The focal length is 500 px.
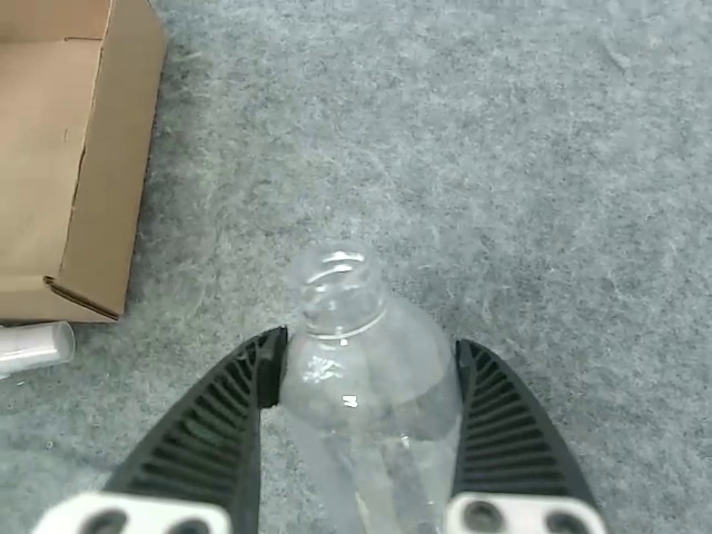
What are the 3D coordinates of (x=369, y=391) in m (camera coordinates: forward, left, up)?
(0.118, -0.001, -0.029)

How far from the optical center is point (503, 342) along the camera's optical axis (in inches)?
8.60

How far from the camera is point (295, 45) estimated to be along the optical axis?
273 mm

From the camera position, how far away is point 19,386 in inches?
8.35

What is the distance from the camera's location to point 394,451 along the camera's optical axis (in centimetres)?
12.3

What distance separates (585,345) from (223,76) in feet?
0.733

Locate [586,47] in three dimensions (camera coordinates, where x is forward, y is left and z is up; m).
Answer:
(0.268, -0.117, 0.118)

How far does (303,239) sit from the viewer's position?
23.6 centimetres

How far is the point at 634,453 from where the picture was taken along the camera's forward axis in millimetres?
202

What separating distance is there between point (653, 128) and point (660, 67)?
3.9 centimetres

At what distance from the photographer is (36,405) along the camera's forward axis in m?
0.210

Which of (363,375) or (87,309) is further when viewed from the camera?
(87,309)

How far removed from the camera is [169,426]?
95 millimetres

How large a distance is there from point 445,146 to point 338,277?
0.153 m

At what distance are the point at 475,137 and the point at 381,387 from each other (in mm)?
171

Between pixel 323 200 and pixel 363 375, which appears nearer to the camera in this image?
pixel 363 375
